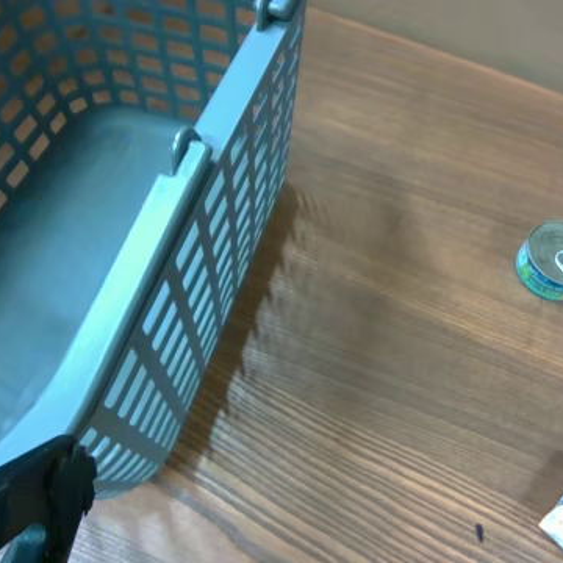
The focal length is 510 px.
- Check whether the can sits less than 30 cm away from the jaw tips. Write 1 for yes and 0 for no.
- 0
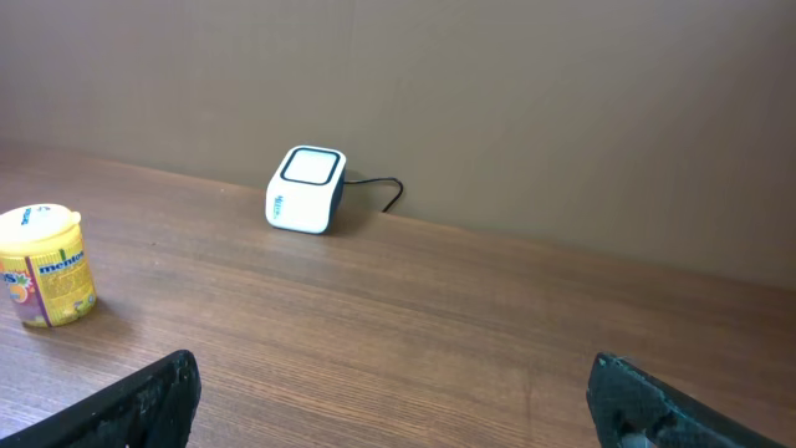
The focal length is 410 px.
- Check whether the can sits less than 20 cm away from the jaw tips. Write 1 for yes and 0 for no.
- 0
